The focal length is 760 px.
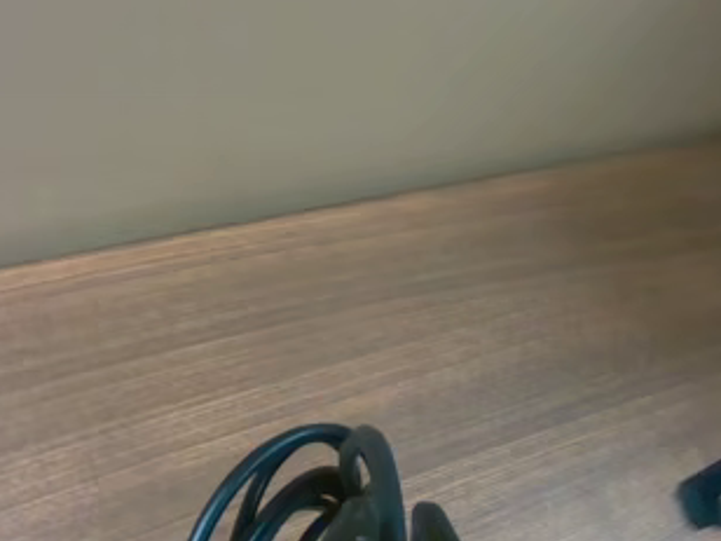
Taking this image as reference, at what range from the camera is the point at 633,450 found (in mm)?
524

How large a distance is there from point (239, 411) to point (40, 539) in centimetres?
13.1

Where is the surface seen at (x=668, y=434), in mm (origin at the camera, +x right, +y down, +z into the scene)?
(224, 119, 539)

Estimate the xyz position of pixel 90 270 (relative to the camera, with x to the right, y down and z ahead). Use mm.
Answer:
(-185, 0, 530)

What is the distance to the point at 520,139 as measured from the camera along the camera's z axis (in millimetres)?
683

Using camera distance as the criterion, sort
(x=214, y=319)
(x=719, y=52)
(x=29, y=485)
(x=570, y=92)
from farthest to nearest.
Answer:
1. (x=719, y=52)
2. (x=570, y=92)
3. (x=214, y=319)
4. (x=29, y=485)

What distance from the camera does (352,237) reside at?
0.602m

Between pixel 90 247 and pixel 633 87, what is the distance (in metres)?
0.498

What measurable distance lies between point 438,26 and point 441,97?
6.9 centimetres

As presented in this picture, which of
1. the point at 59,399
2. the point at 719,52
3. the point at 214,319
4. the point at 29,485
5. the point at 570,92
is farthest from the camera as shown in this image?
the point at 719,52

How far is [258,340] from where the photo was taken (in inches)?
20.50

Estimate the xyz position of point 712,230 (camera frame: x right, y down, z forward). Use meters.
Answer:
(0.339, -0.038, 0.712)

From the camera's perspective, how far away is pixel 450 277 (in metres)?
0.596

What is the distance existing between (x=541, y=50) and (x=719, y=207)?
0.274m

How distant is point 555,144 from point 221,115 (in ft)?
1.119

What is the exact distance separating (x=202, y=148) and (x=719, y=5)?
18.78 inches

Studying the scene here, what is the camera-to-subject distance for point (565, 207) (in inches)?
26.94

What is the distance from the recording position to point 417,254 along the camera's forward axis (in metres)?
0.606

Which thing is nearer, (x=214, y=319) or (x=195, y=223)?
(x=214, y=319)

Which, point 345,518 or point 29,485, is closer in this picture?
point 345,518

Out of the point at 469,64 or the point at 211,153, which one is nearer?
the point at 211,153

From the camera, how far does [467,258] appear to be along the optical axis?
2.013 ft

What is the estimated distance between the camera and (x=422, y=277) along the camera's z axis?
1.935 ft
